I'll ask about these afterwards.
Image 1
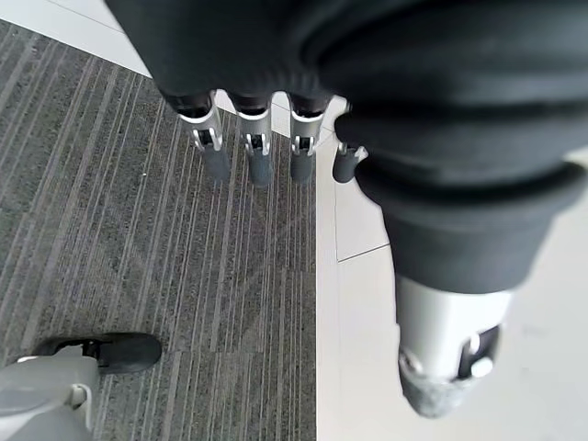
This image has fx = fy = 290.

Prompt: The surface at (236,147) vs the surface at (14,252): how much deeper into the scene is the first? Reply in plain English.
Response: Relative to the camera, the surface at (236,147) is deeper than the surface at (14,252) by 11.9 inches.

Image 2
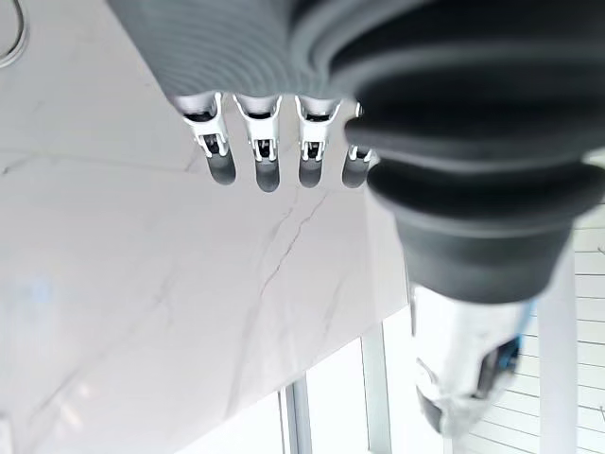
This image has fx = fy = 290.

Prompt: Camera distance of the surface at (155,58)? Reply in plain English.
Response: Relative to the camera, the surface at (155,58) sits at a depth of 2.7 inches.

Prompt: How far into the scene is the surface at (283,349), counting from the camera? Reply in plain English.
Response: The z-distance from the camera to the surface at (283,349) is 43.6 inches.

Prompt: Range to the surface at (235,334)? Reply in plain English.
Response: The scene depth at the surface at (235,334) is 37.5 inches.

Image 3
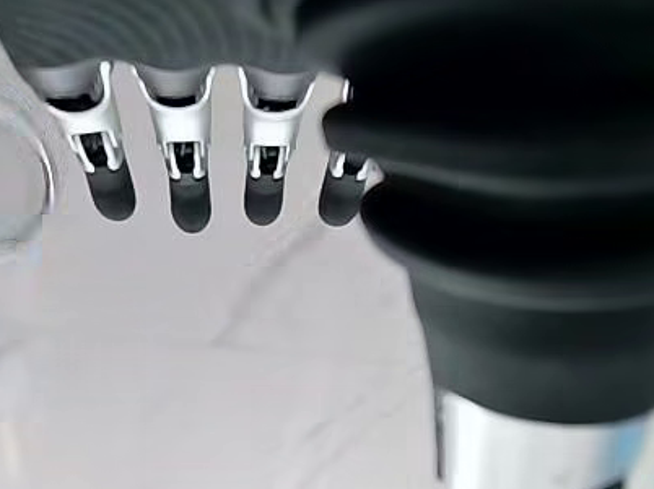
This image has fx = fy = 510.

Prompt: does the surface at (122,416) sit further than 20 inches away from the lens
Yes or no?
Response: Yes

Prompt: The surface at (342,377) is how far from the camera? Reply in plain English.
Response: The surface at (342,377) is at a depth of 46.9 inches.

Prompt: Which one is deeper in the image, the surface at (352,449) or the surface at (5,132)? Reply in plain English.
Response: Ranking the surface at (5,132) and the surface at (352,449) by depth, the farther comes out as the surface at (352,449).

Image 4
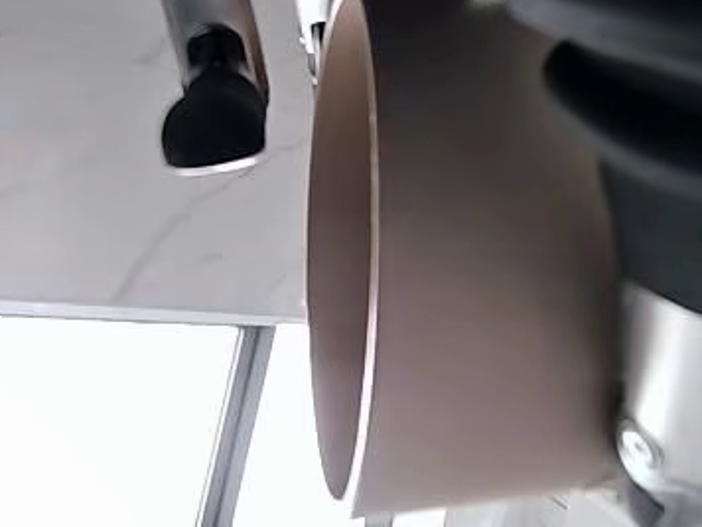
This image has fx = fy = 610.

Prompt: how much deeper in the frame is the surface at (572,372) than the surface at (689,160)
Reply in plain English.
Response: Seen from the camera, the surface at (572,372) lies further off than the surface at (689,160) by about 1.4 inches.

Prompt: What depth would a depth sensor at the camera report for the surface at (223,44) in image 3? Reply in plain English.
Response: Along the camera's viewing axis, the surface at (223,44) in image 3 is 2.8 inches out.

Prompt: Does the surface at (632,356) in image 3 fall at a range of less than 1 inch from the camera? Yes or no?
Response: No

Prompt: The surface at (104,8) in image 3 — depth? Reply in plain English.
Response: The distance between the lens and the surface at (104,8) in image 3 is 2.6 inches.

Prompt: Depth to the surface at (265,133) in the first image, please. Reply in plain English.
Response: From where the picture was taken, the surface at (265,133) in the first image is about 6.0 inches away.

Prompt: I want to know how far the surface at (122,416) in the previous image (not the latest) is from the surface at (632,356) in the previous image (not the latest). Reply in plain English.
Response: The distance of the surface at (122,416) in the previous image (not the latest) from the surface at (632,356) in the previous image (not the latest) is about 38.6 inches.

